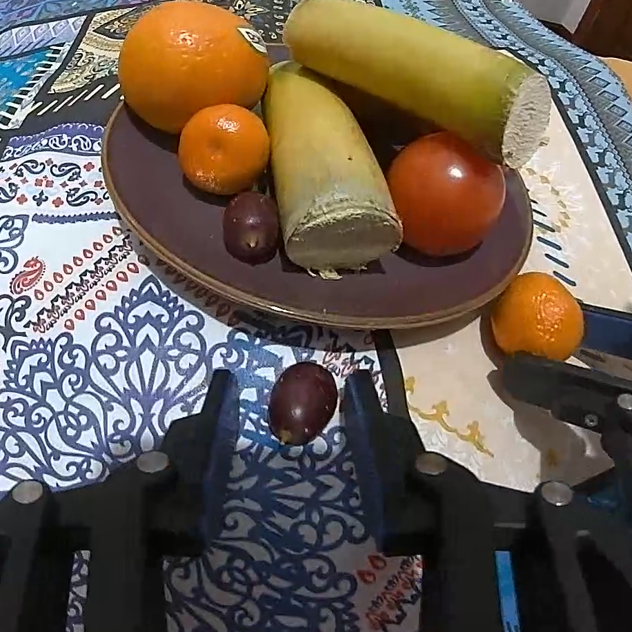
Q1. Work out how far the dark fruit at (x=302, y=398) is from the camera's viewpoint. Report lengths in millimeters. Use a full sentence.
A1. The dark fruit at (x=302, y=398) sits 115 mm from the camera.

Q2. The dark fruit at (x=302, y=398): how wide (millimeters)? Use a full sentence.
A2. The dark fruit at (x=302, y=398) has a width of 19 mm.

